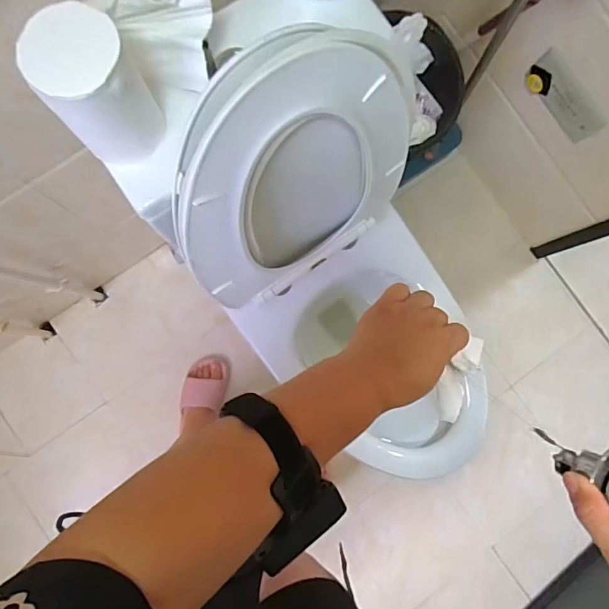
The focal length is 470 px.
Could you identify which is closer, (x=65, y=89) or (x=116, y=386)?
(x=65, y=89)

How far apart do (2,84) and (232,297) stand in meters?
0.385

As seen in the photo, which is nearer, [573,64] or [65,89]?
[65,89]

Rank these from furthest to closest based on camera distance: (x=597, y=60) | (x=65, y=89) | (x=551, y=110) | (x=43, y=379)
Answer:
(x=43, y=379)
(x=551, y=110)
(x=597, y=60)
(x=65, y=89)

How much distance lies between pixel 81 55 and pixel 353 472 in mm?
1115

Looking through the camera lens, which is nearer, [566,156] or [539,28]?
[539,28]

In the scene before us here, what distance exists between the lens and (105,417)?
47.84 inches

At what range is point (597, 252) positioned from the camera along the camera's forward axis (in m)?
1.271

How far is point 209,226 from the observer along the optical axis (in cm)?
53.5

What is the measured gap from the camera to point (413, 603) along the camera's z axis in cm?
118.9

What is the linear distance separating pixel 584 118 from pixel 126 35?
0.867 meters

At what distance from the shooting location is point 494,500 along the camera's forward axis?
1231 millimetres

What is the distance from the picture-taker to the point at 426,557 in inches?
47.48

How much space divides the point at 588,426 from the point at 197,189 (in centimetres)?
128.6

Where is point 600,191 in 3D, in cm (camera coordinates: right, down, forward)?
(63.7, -24.3, 100.3)

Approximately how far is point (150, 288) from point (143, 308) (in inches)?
2.21

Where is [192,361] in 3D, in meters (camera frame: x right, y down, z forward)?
(-0.293, 0.148, 1.213)

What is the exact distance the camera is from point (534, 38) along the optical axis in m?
0.878

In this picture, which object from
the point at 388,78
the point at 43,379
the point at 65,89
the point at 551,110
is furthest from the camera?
the point at 43,379

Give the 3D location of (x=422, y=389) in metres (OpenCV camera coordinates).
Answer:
(0.092, 0.066, 0.362)

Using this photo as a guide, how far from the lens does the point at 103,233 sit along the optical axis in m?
0.972

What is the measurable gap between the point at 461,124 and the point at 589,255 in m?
0.503

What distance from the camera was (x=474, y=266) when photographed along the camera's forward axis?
4.337 feet
